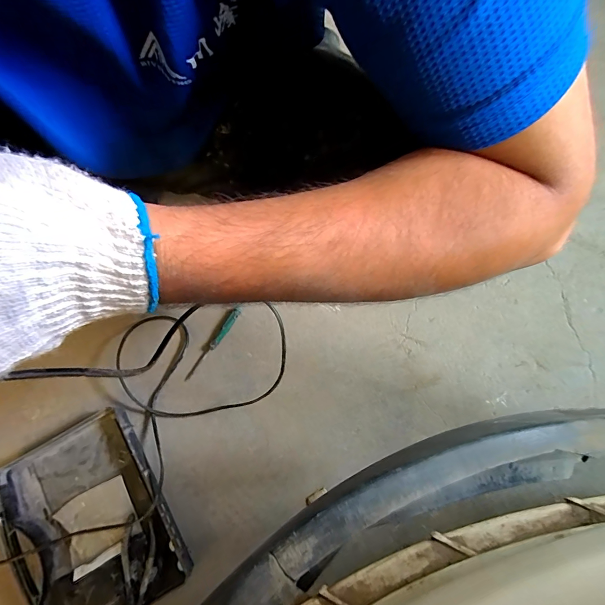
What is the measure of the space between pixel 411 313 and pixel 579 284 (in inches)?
10.36

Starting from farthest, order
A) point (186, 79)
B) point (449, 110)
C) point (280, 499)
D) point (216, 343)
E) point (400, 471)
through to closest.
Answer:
1. point (216, 343)
2. point (280, 499)
3. point (186, 79)
4. point (400, 471)
5. point (449, 110)

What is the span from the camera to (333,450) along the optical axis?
0.528 metres

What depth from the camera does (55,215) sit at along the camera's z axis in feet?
0.381

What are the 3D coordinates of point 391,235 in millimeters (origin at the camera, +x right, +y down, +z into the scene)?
(41, -30, 156)

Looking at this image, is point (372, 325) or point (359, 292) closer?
point (359, 292)

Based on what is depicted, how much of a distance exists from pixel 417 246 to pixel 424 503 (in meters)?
0.253

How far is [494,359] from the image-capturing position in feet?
1.750

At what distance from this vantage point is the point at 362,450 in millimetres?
523

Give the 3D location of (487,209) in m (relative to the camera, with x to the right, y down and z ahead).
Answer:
(0.084, -0.042, 0.156)

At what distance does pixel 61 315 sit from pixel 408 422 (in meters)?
0.504

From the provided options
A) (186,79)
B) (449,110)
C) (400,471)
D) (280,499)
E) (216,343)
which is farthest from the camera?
(216,343)

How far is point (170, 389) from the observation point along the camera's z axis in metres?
0.571

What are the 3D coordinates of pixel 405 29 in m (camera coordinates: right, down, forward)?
(0.041, -0.106, 0.140)

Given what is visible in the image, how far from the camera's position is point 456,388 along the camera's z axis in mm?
529

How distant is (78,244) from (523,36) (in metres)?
0.181

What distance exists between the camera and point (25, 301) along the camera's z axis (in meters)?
0.115

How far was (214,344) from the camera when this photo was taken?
0.580 meters

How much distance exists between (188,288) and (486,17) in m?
0.155

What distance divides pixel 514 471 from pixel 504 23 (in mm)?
361

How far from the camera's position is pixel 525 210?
15.6 centimetres

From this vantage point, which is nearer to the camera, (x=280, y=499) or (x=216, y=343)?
(x=280, y=499)
